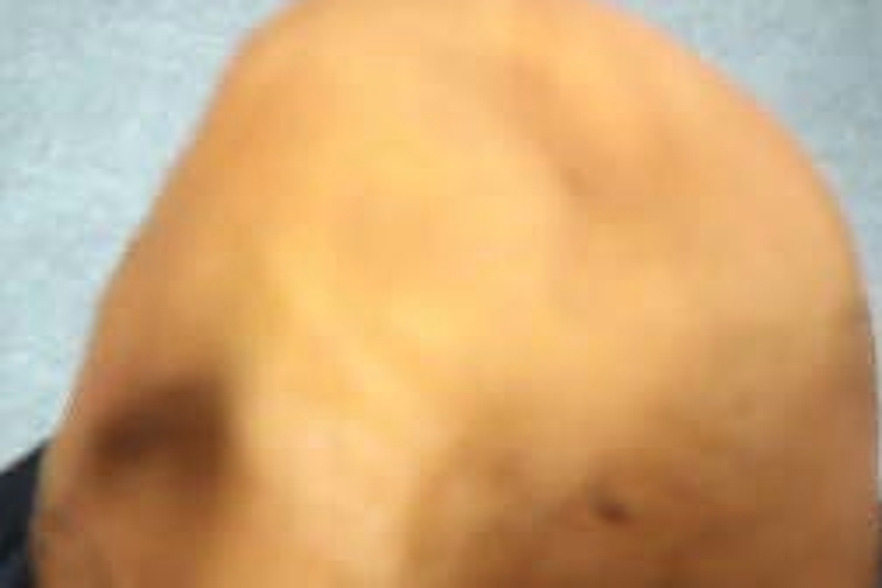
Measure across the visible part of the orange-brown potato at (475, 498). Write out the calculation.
Actual span ~ 5.2 cm
Edges: (42, 480), (881, 516)
Span in pixels = sqrt((881 - 42)**2 + (516 - 480)**2) = 840 px
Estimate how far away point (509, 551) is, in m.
0.082
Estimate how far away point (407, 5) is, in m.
0.097
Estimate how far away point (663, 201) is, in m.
0.090
